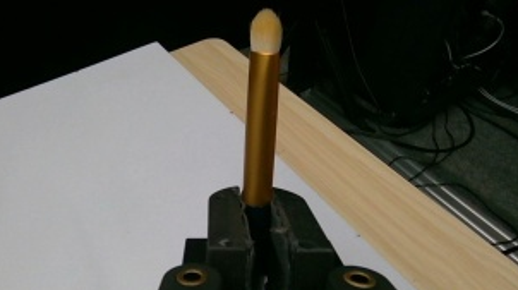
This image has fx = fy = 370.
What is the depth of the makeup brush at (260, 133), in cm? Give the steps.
Real span ~ 4.6 cm
Edges: (256, 207), (267, 10)
Apparent span = sqrt((267 - 256)**2 + (207 - 10)**2) = 197 px
Depth = focal length * real span / apparent span = 370 * 4.6 / 197 = 8.6 cm
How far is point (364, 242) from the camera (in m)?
0.309
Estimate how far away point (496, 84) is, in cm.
140.2
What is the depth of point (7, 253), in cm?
32.8
